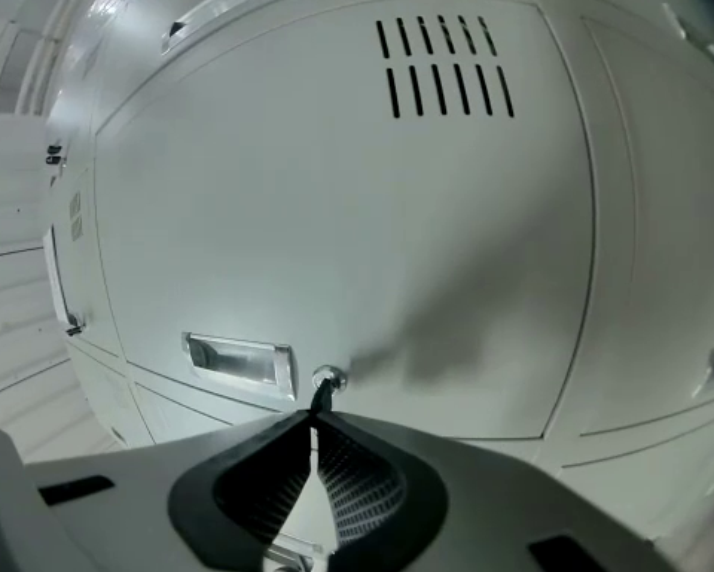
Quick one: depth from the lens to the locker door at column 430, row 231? Looks like 0.105 metres.
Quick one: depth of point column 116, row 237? Looks like 0.149 metres.
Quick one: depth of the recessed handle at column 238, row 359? Looks like 0.141 metres.
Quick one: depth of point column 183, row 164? Looks like 0.121 metres.
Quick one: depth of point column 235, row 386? Looks like 0.147 metres.
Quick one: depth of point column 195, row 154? Looks like 0.118 metres.
